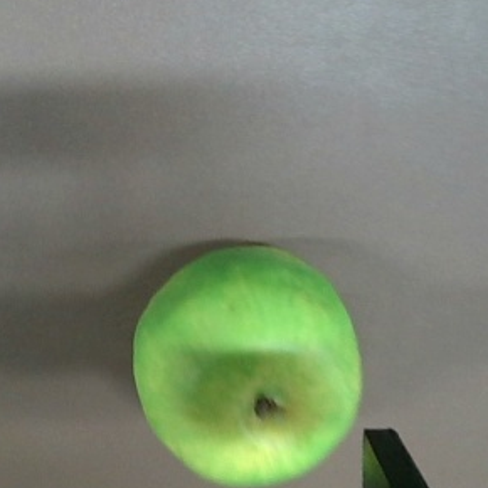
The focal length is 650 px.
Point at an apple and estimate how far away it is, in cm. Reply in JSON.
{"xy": [248, 364], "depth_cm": 19.8}
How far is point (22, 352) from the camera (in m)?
0.267
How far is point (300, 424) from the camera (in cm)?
20.0
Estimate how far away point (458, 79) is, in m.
0.240
